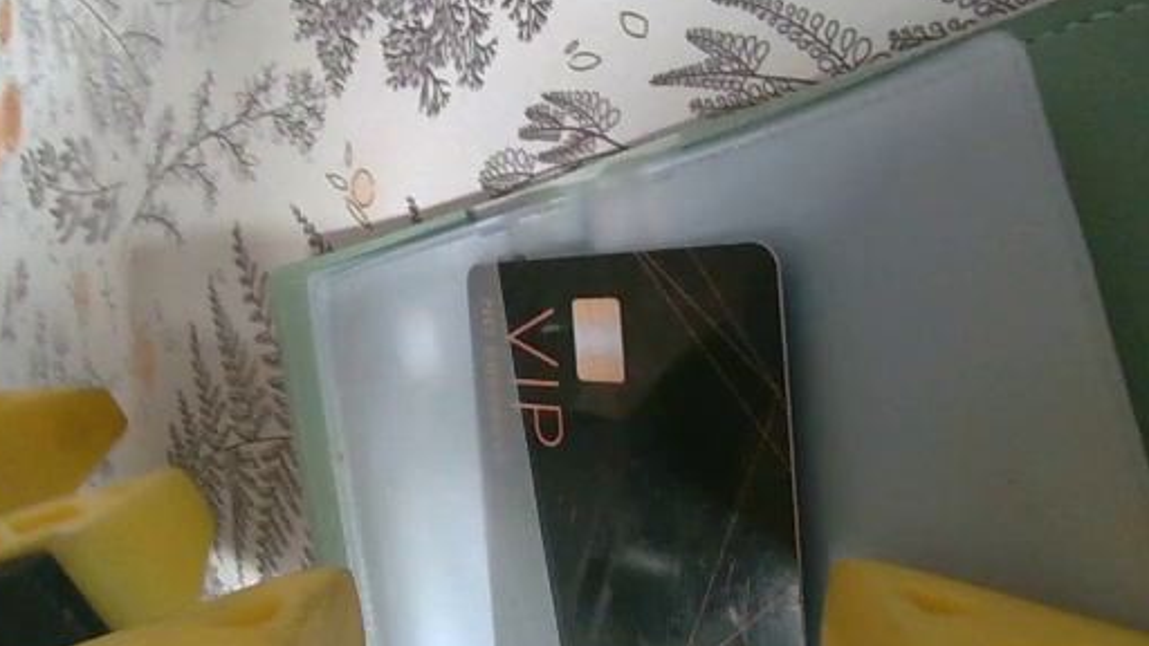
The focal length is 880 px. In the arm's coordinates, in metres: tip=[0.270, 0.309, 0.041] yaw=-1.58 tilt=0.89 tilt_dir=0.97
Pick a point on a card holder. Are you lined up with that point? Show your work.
Card holder: pixel (1116, 160)
Going straight down, the gripper lands at: (707, 561)
Gap right in the picture ≈ 0.044 m
Gap up in the picture ≈ 0.044 m
Picture right, in the arm's axes = (cos(yaw), sin(yaw)) = (cos(-1.58), sin(-1.58)) = (-0.009, -1.000)
Picture up, in the arm's axes = (-sin(yaw), cos(yaw)) = (1.000, -0.009)
Move = gap right × picture right + gap up × picture up = 0.044 × (-0.009, -1.000) + 0.044 × (1.000, -0.009) = (0.044, -0.044) m
Target = tip + move = (0.270, 0.309) + (0.044, -0.044) = (0.314, 0.265) m
Length of the move = √(0.044² + (-0.044)²) = 0.062 m
Lined up (within 0.02 m)? 0.062 ≥ 0.02, so no
